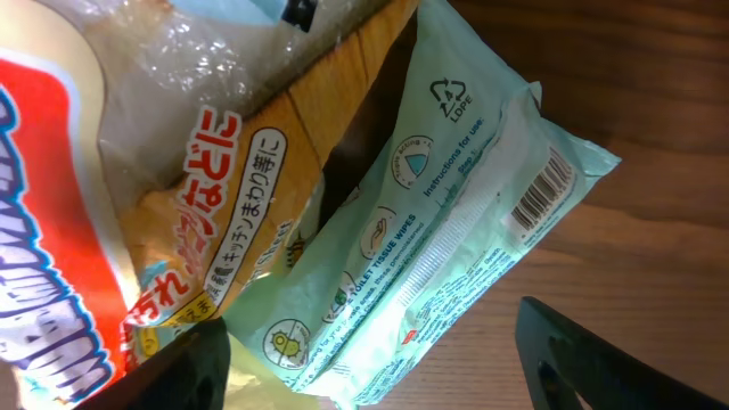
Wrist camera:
- Euclidean distance to the teal packet near (406, 257) from fingertips: 24 mm.
